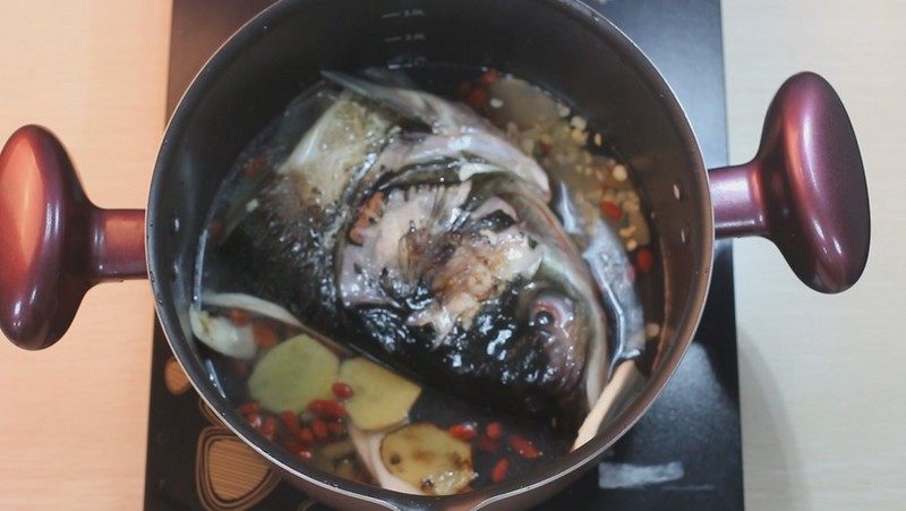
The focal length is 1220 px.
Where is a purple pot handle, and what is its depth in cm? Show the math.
Location: (803, 188)
Opposite edges: (789, 79), (814, 288)
Size in pixels = √((814 − 789)² + (288 − 79)²) = 210 px
Real size ≈ 8.6 cm
Depth = focal length × real size ÷ size in pixels = 1220 × 8.6 ÷ 210 = 50.0 cm
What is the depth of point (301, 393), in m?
0.574
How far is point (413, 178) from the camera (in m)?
0.589
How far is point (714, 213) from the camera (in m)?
0.503
